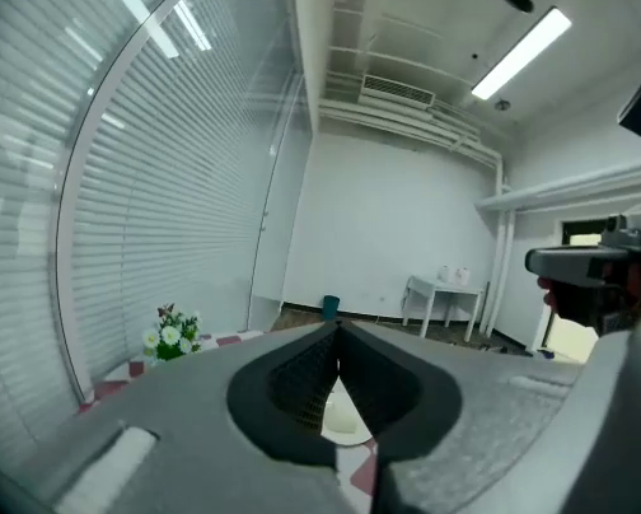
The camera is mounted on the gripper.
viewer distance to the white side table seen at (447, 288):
2.0 m
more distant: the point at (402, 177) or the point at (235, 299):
the point at (402, 177)
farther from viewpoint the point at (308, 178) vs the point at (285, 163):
the point at (308, 178)
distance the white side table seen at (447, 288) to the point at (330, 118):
2.8 m
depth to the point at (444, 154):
2.4 m
